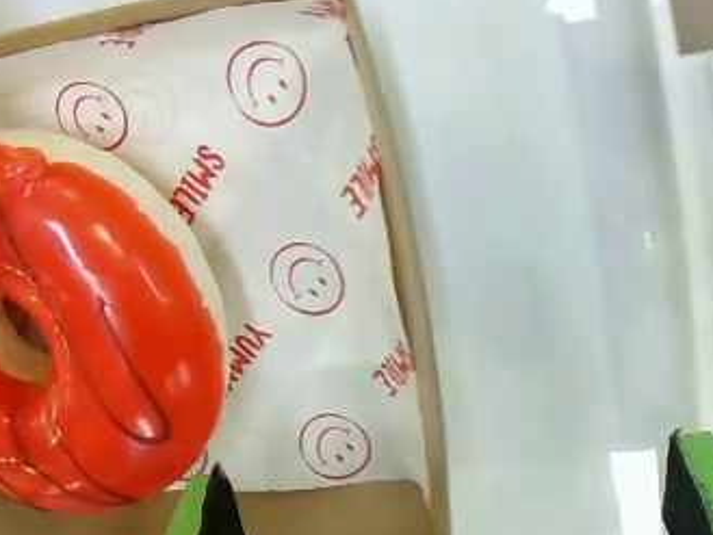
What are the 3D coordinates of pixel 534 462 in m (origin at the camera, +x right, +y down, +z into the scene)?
(0.042, 0.046, 0.180)

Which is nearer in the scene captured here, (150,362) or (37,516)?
(150,362)

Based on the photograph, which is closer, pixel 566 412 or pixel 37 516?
pixel 566 412

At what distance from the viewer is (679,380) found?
16.1cm

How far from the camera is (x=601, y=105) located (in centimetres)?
14.6

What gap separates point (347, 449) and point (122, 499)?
2.16 inches

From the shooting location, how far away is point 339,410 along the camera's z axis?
183 millimetres

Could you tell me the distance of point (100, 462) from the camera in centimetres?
16.1

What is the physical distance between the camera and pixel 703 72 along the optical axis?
126 millimetres

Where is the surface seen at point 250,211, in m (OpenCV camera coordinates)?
(-0.023, -0.012, 0.168)

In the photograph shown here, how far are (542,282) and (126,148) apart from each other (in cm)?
9.6

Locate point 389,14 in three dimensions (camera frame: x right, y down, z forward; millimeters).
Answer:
(6, -50, 148)

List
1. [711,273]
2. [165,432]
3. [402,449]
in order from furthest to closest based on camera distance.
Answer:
[402,449]
[165,432]
[711,273]

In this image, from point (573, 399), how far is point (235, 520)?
0.081 metres

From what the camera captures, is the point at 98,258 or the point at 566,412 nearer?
the point at 98,258

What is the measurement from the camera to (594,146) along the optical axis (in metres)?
0.150

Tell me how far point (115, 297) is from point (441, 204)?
0.223 ft

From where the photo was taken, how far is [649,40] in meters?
0.133

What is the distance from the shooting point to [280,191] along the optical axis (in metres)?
0.165

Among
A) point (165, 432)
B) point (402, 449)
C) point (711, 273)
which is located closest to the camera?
point (711, 273)

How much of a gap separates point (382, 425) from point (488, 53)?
8.8cm

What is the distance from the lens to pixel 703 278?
14.1cm

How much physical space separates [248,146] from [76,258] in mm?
43
